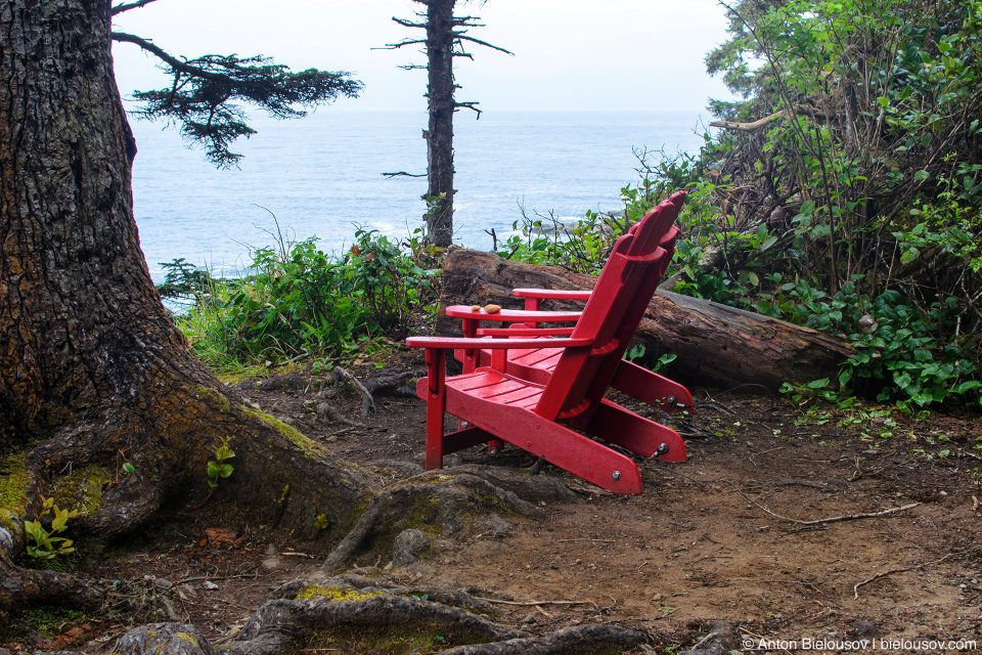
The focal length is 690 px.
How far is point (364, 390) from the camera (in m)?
4.84
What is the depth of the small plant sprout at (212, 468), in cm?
269.9
